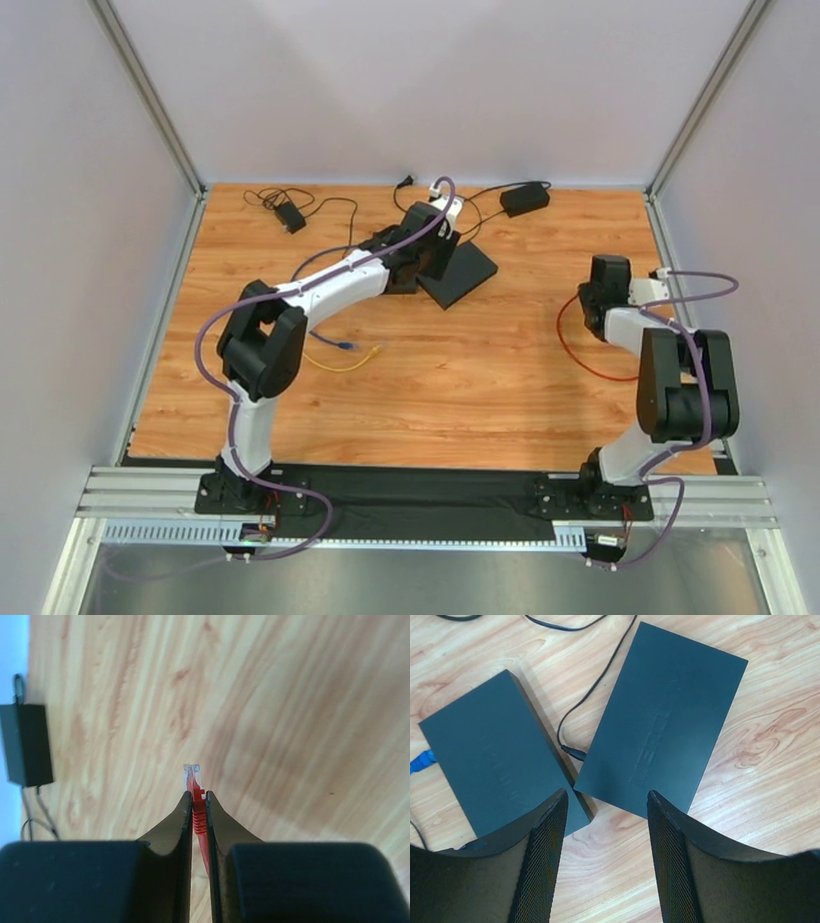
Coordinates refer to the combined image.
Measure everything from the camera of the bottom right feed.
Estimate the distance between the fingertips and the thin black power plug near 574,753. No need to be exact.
Around 100 mm
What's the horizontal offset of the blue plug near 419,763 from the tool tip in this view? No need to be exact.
Left: 182 mm
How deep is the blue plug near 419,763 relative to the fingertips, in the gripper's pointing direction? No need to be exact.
Around 80 mm
